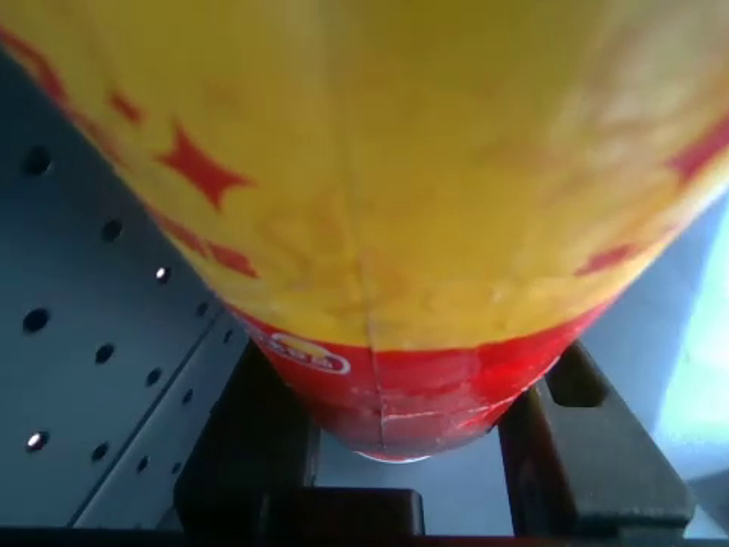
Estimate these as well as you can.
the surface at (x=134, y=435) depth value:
14.6 cm.
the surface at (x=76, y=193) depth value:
9.4 cm.
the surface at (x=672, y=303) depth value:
22.1 cm.
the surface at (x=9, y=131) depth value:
7.9 cm.
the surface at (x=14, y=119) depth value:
7.8 cm.
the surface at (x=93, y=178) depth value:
9.6 cm.
